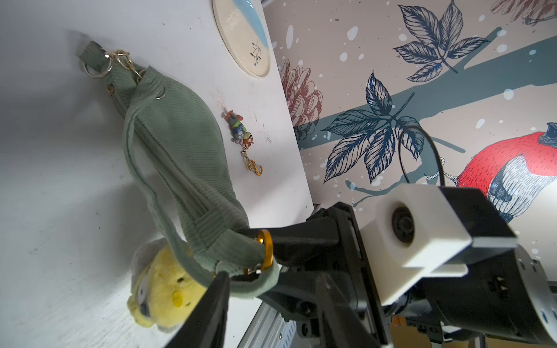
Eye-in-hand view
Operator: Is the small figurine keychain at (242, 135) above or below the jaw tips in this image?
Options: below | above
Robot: above
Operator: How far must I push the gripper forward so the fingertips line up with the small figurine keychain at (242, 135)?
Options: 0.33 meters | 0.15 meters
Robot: 0.33 meters
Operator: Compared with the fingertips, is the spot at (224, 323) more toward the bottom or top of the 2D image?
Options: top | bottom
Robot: bottom
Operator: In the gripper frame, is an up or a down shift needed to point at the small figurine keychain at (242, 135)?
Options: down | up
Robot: down
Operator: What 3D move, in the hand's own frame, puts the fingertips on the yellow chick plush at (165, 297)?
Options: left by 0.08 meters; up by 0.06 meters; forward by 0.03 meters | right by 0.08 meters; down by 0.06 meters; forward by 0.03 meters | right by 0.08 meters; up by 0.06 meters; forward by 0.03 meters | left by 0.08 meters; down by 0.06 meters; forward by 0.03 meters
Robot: left by 0.08 meters; down by 0.06 meters; forward by 0.03 meters
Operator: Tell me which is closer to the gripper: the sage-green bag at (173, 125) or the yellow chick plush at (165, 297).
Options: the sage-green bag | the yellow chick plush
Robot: the yellow chick plush
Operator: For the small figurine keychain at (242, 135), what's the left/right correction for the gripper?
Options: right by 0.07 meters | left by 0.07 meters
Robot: left by 0.07 meters
